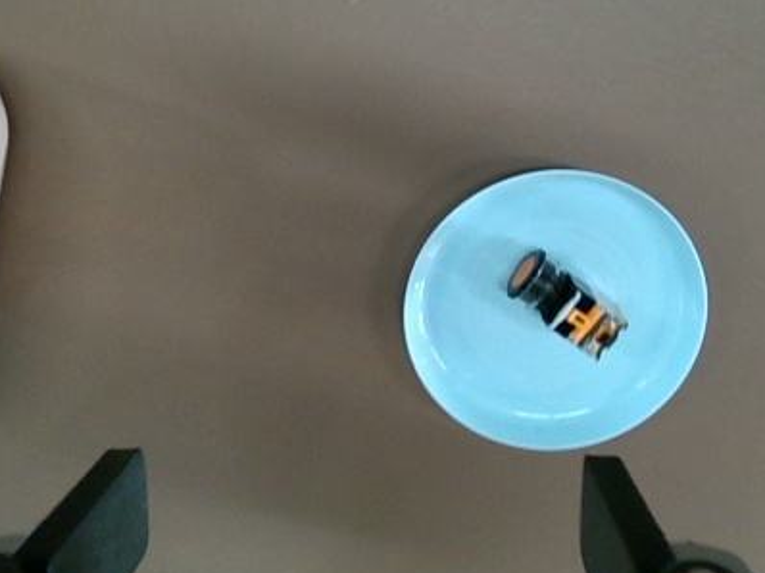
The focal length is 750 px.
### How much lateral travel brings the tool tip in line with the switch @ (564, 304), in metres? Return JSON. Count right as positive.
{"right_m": 0.096}

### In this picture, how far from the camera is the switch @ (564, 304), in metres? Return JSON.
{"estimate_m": 0.429}

